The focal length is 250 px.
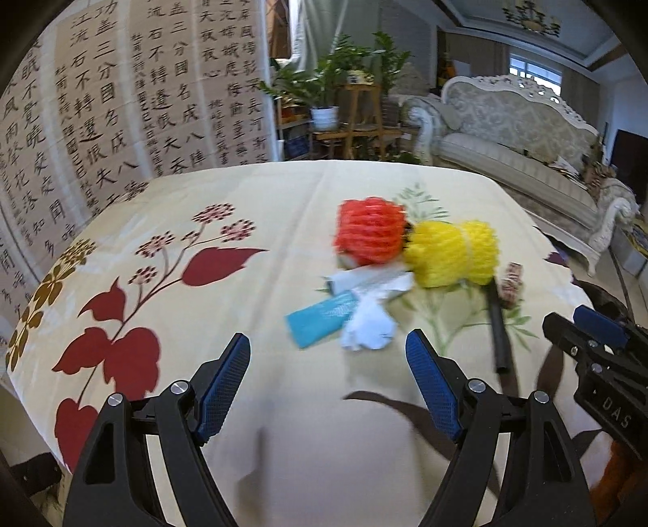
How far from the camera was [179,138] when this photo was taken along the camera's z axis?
0.754 meters

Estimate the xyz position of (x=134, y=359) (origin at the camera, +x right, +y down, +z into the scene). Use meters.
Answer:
(-0.151, 0.068, 0.142)

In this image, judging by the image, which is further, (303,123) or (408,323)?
(303,123)

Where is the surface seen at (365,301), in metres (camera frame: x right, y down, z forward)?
(0.023, 0.017, 0.148)

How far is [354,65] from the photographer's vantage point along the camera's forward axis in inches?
41.52

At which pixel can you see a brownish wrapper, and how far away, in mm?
(511, 286), 169 mm

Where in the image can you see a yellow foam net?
(452, 253)

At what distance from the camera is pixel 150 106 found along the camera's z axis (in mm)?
585

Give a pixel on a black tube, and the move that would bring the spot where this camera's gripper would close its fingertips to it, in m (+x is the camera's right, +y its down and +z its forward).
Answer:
(498,333), offset (0.128, 0.010, 0.019)

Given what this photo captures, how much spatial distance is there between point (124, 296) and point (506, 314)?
35.3 centimetres

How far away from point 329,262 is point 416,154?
68.91 inches

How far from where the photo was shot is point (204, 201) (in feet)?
1.078

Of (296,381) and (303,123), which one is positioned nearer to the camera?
(296,381)

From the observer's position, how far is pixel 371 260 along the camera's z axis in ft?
0.620

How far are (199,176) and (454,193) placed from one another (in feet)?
1.513

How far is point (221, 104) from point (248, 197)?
0.847m

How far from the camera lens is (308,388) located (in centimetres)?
13.6

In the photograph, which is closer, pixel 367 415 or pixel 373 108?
pixel 367 415

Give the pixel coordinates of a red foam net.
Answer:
(371, 233)

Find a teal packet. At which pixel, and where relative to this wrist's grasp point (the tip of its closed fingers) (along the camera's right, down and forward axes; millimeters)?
(322,318), offset (-3, -4, 33)

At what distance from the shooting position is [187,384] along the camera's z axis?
69mm

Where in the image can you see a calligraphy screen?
(122, 101)

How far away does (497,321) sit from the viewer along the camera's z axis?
155 mm
